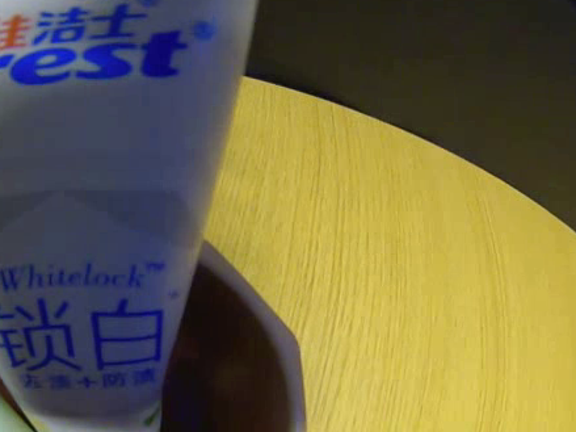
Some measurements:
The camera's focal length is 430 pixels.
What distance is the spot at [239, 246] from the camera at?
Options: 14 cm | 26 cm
26 cm
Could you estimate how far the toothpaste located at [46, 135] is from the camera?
4 cm
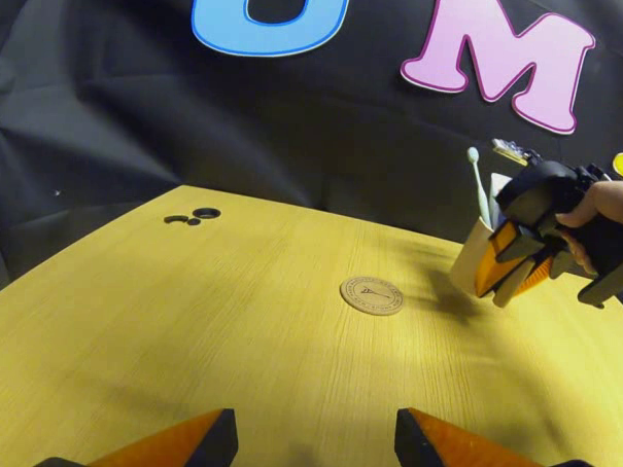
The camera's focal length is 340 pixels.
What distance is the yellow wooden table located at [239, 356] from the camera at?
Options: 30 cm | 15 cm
30 cm
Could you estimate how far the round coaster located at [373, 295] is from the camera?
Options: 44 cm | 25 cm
44 cm
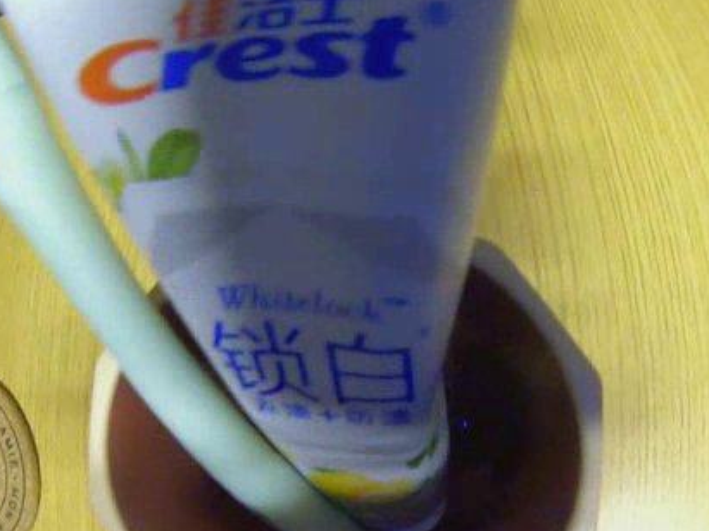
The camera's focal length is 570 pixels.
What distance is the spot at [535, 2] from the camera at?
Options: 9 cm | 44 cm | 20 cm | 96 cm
20 cm
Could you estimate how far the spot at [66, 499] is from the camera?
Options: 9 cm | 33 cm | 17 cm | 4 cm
17 cm
